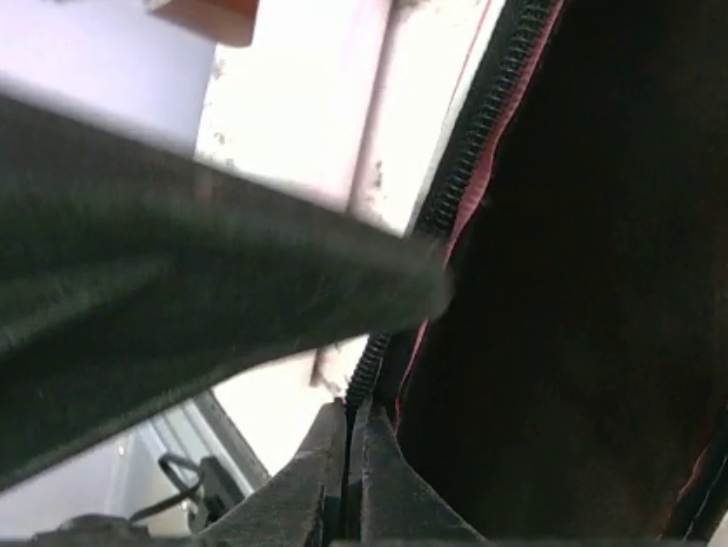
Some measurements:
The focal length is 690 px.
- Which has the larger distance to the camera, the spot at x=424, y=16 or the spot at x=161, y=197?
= spot at x=424, y=16
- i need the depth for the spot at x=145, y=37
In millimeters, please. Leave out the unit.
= 572
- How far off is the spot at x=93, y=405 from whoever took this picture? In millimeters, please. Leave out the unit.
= 92
